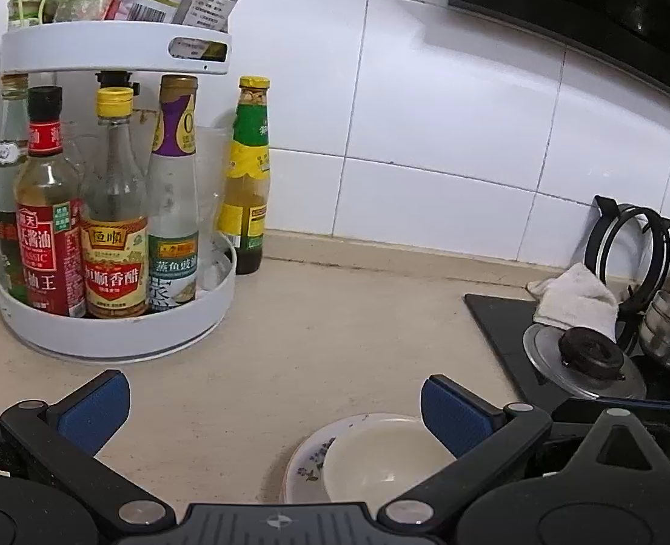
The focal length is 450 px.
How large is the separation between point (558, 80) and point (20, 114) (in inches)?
28.76

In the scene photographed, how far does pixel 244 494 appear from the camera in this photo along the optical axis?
1.031 feet

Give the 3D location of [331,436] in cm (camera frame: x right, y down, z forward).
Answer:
(-0.1, 13.1, 34.7)

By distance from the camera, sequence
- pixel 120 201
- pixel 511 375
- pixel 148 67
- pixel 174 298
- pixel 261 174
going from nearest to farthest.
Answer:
1. pixel 148 67
2. pixel 120 201
3. pixel 174 298
4. pixel 511 375
5. pixel 261 174

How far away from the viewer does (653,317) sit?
1.827 ft

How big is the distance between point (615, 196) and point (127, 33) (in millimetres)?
801

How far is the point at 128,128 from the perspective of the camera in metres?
0.343

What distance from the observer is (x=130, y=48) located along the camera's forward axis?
0.303 meters

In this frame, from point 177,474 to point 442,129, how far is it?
56.8 centimetres

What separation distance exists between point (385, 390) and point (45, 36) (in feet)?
1.527

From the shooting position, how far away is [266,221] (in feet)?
2.229

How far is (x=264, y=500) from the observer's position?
1.027 ft

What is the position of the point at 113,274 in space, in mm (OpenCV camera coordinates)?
(-196, 1, 369)

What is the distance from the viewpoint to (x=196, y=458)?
1.098 ft

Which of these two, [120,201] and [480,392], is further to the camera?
[480,392]

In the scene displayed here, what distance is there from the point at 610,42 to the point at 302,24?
45.9 centimetres

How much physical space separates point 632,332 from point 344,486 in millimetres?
649

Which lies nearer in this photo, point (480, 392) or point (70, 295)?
point (70, 295)

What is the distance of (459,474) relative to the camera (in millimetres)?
72

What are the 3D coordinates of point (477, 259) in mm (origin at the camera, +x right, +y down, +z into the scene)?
(238, -21, 728)

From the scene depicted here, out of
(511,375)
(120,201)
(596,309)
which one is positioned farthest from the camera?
(596,309)

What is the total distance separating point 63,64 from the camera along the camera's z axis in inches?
11.35

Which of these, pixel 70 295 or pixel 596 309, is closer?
pixel 70 295
